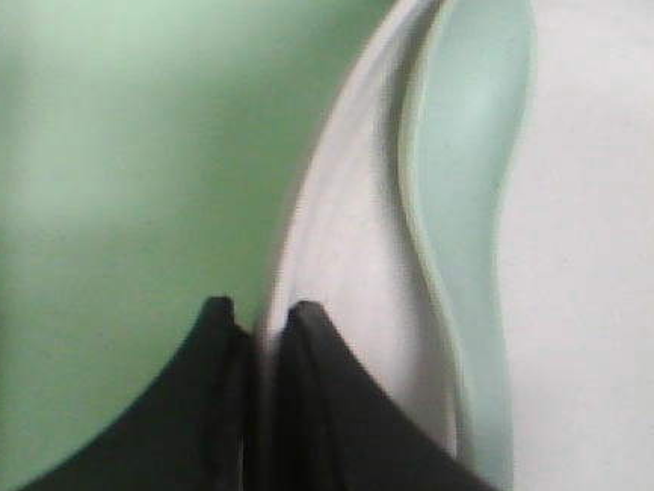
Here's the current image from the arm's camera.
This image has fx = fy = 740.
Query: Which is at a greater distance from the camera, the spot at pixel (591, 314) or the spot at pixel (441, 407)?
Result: the spot at pixel (591, 314)
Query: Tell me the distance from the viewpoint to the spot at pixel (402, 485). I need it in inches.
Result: 3.0 inches
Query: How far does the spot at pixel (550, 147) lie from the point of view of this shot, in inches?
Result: 7.7 inches
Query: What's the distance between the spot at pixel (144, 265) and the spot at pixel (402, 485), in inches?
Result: 5.0 inches
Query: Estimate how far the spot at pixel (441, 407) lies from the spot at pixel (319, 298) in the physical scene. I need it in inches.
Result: 1.7 inches
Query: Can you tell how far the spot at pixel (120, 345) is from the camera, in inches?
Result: 7.2 inches
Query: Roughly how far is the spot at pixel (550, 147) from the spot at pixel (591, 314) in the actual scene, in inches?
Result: 1.8 inches
